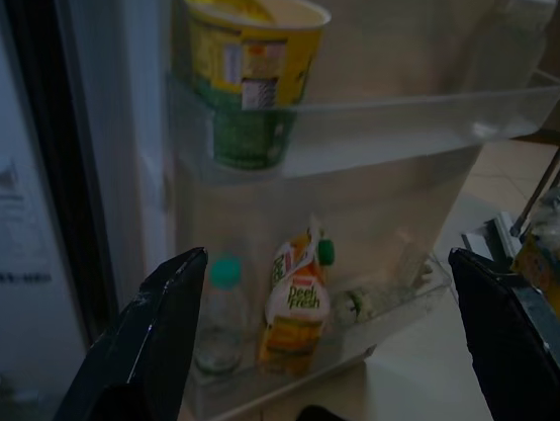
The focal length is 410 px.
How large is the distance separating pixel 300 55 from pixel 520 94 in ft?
0.924

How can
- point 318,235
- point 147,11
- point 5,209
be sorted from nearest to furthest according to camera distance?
point 147,11
point 5,209
point 318,235

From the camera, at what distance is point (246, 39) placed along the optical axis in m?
0.236

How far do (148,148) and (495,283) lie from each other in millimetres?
282

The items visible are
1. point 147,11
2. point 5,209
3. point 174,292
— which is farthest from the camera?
point 5,209

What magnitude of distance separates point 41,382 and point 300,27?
0.496 metres

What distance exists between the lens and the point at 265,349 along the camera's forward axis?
0.493m

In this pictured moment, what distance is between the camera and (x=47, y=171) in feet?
1.101

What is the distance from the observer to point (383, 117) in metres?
0.322

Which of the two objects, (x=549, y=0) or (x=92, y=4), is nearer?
(x=92, y=4)

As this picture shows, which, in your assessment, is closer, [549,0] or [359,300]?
[549,0]

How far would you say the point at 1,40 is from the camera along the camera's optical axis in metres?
0.277

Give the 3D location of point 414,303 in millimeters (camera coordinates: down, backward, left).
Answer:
(147, -634, -215)

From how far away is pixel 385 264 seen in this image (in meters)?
0.673

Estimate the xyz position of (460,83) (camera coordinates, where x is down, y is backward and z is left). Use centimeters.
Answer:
(-14.1, -44.3, -20.1)

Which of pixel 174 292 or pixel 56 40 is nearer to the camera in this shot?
pixel 174 292

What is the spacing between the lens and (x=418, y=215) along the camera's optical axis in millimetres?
630

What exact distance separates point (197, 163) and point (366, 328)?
0.414 metres

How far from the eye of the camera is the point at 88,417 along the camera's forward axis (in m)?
0.061

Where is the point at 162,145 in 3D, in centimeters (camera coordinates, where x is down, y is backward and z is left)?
(-4.7, -30.2, 8.5)

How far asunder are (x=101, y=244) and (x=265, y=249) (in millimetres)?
172

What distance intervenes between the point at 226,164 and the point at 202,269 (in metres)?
0.186

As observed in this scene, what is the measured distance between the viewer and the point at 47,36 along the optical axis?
0.279 m
